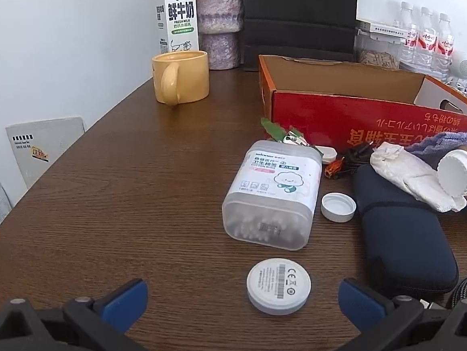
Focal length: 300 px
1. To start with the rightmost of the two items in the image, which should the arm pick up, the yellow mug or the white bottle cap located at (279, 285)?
the white bottle cap
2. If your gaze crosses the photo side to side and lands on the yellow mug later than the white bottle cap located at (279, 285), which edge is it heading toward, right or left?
left
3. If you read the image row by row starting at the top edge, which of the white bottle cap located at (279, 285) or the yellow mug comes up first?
the yellow mug
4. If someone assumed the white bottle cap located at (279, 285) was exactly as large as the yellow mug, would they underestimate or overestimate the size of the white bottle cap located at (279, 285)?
overestimate
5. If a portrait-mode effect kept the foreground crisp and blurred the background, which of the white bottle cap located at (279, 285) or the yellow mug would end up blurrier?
the yellow mug
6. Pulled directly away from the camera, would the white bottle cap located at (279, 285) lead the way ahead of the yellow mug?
no
